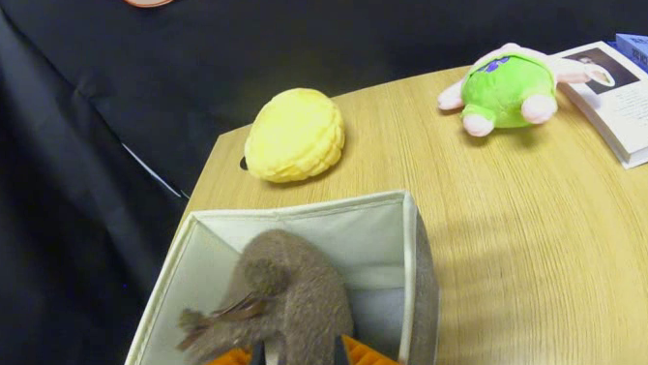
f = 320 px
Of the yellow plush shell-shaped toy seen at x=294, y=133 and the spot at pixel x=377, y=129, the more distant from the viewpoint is the spot at pixel x=377, y=129.
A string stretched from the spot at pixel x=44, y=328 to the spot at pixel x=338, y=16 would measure 1.046 meters.
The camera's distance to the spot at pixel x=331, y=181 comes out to 0.477 meters.
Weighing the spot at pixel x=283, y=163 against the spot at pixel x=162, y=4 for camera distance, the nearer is the spot at pixel x=283, y=163.
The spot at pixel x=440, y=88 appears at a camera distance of 0.527 meters.
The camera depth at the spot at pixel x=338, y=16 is 0.574 meters.
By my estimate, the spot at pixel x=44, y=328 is 0.446 meters from the camera.
